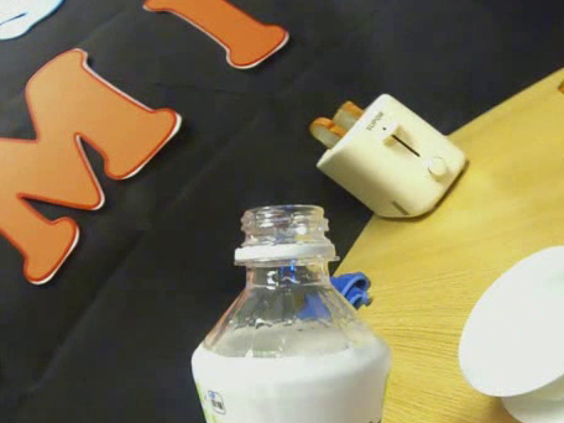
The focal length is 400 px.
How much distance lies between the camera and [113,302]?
0.554m

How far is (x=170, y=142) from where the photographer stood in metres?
0.627

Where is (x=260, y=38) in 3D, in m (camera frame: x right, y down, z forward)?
(-0.040, -0.354, 0.647)

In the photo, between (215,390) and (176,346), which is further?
(176,346)

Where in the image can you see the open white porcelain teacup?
(541, 322)

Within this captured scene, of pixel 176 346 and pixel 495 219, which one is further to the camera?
pixel 176 346

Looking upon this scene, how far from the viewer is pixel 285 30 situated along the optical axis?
652 mm

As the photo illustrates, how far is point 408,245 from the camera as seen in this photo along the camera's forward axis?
524mm

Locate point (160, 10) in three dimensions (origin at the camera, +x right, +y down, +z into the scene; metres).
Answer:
(-0.224, -0.439, 0.630)

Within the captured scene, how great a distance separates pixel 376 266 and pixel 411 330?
20.5cm

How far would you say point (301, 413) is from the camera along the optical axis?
8.1cm

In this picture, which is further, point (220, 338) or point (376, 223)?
point (376, 223)

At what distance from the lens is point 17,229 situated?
53.3cm

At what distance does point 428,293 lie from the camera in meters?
0.393

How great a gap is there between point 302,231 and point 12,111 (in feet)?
2.275

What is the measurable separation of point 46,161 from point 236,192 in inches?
12.90

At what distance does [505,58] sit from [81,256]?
943 mm

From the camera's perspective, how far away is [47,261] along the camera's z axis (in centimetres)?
53.7
